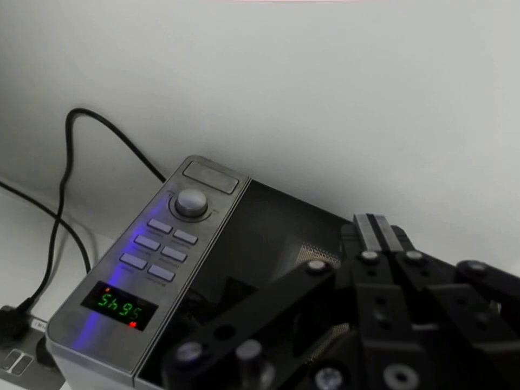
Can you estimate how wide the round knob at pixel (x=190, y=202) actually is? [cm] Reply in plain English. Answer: Around 3.1 cm across.
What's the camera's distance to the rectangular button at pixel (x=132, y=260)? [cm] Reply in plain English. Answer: Looks like 33.4 cm.
